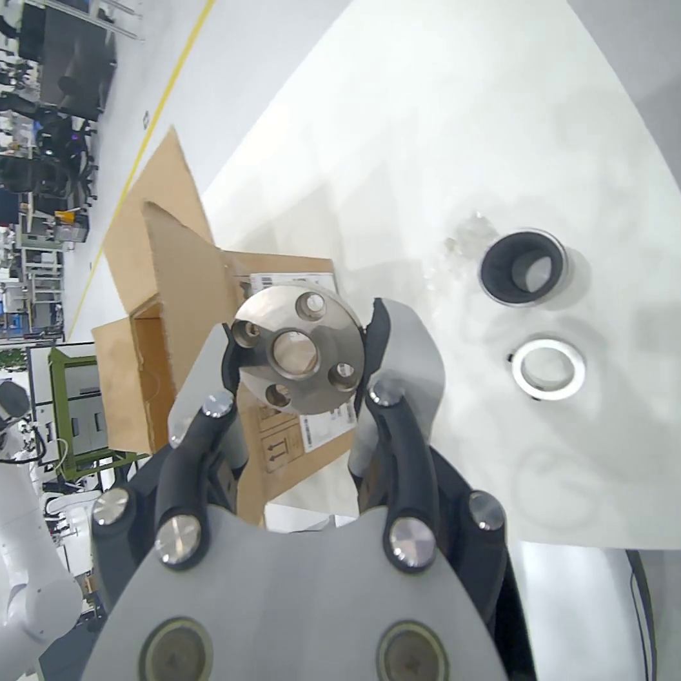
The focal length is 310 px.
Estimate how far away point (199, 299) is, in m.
0.198
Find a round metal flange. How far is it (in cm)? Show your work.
Pixel: (300, 334)
Opposite edges: (287, 284), (311, 413)
Size in the image = sqrt((311 - 287)^2 + (413 - 284)^2) = 131 px
Real size ≈ 5.1 cm
Distance from the camera = focal length * real size / size in the image = 310 * 5.1 / 131 = 12.1 cm
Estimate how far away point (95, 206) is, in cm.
385.8
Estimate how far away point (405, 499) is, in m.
0.062
